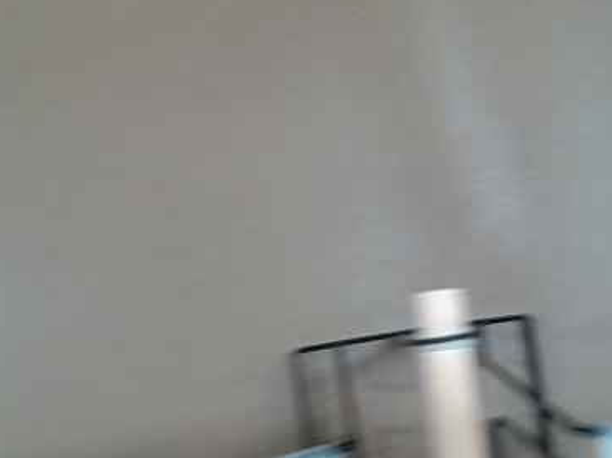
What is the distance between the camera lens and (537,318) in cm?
35.3

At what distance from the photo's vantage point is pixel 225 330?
37.1 centimetres

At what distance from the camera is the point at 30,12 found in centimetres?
41.4

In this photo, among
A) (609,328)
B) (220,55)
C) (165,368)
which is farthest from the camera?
(220,55)

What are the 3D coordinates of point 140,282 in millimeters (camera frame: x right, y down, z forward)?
(-98, 32, 381)

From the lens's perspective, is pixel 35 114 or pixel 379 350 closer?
pixel 379 350

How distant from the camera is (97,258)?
386mm

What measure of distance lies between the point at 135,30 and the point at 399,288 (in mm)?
223

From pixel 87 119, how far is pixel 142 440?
0.197 meters

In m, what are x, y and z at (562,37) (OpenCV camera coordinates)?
(0.143, -0.106, 0.376)

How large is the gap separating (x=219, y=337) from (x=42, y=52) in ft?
0.689

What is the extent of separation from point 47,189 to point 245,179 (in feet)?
0.406

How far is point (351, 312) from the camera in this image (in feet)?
1.197

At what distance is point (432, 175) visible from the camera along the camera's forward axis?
14.65 inches

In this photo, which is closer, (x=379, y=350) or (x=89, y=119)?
(x=379, y=350)

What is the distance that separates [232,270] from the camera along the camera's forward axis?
1.233ft

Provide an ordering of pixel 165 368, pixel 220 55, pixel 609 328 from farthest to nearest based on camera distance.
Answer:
pixel 220 55 → pixel 165 368 → pixel 609 328

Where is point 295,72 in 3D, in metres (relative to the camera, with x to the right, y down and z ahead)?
(-0.006, -0.091, 0.390)

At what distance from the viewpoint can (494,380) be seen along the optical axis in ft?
1.150

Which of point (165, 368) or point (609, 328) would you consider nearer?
point (609, 328)

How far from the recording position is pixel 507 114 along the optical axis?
37.3 cm

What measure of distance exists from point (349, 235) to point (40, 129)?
0.662 ft

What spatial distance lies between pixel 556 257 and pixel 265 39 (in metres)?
0.209
